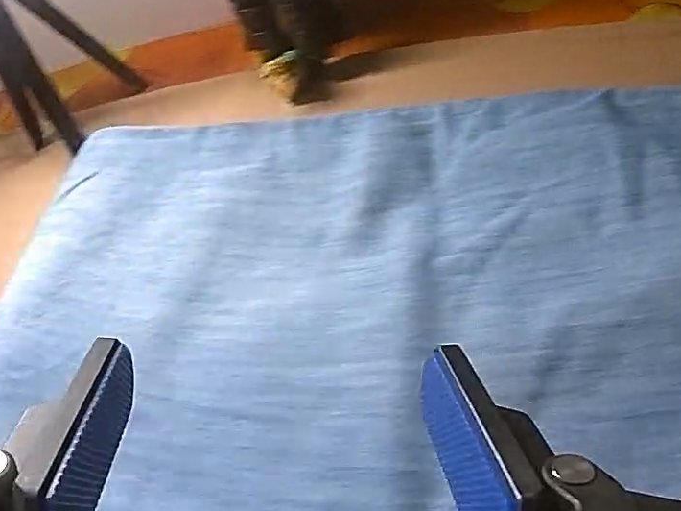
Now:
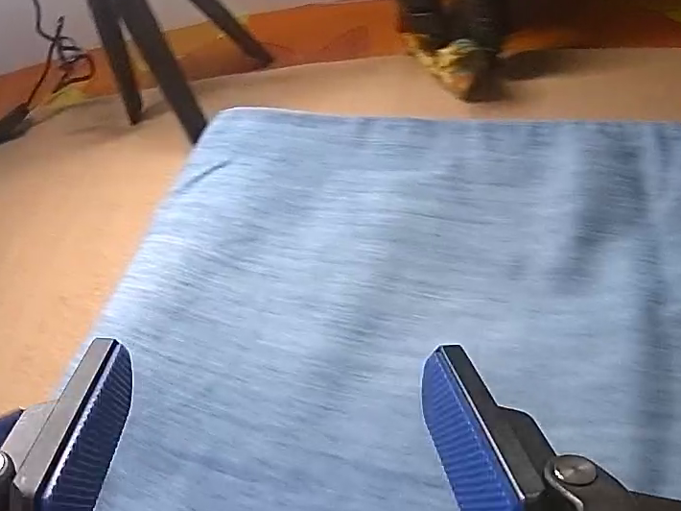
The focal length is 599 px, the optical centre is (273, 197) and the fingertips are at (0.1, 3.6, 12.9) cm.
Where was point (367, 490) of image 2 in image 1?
[191, 422]
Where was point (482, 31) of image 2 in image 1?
[301, 41]
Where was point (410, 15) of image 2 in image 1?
[252, 35]
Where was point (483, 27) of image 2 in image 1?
[301, 38]
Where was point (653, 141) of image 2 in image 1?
[442, 119]
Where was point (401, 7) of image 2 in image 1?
[244, 28]
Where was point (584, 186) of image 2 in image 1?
[375, 164]
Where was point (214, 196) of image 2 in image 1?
[83, 202]
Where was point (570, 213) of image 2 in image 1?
[361, 188]
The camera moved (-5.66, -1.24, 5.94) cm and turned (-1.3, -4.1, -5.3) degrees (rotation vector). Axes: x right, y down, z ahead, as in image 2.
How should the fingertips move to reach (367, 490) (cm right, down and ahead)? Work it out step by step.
In image 1: (191, 422)
Lens distortion: too large to triangulate
Depth by eye ≈ 17.5 cm
Right of the camera ≈ 3.0 cm
Down from the camera ≈ 9.4 cm
Offset = (right, down, depth) - fingertips = (3.0, 9.4, 17.5) - (0.1, 3.6, 12.9) = (2.9, 5.8, 4.6) cm
Would closing now pinch that exact spot? no
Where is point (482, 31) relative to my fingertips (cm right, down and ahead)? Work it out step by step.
In image 1: (301, 41)
Lens distortion: too large to triangulate
Depth by eye ≈ 30.0 cm
Right of the camera ≈ 11.3 cm
Down from the camera ≈ -8.9 cm
Offset = (right, down, depth) - fingertips = (11.3, -8.9, 30.0) - (0.1, 3.6, 12.9) = (11.2, -12.5, 17.1) cm
Would closing now pinch that exact spot? no
